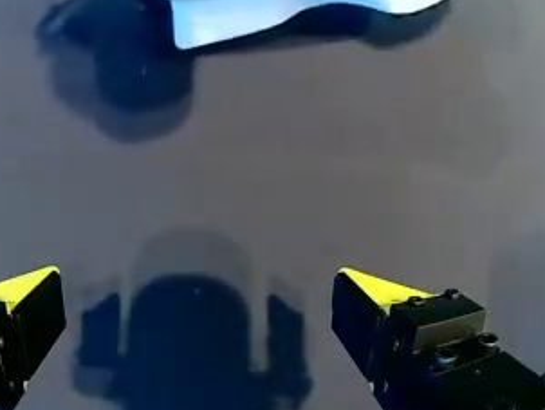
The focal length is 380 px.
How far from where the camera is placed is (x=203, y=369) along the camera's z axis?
8.08 inches

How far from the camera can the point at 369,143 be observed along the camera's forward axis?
24.8 cm

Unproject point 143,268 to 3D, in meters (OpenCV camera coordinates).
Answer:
(-0.072, 0.038, 0.208)

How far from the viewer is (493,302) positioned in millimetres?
247

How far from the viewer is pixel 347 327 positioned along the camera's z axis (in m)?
0.108

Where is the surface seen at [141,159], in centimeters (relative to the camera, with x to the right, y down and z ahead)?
(-7.9, -2.6, 21.8)

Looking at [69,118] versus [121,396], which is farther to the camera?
[69,118]

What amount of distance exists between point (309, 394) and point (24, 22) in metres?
0.328

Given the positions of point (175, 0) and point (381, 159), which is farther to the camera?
point (381, 159)

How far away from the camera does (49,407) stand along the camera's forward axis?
0.596 ft

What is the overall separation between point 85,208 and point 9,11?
178mm

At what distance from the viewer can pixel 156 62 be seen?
231 millimetres

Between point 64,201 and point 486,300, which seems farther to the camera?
point 486,300

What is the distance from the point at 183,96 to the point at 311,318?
0.160 metres

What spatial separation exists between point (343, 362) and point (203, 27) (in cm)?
22.4

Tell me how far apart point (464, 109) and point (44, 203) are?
0.310 metres

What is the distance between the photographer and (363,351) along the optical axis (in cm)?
9.6

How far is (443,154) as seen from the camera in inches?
10.17

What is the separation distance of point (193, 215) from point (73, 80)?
0.404 feet

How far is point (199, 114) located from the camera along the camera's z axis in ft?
0.754

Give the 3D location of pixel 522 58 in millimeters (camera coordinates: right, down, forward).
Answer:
(258, -126, 299)
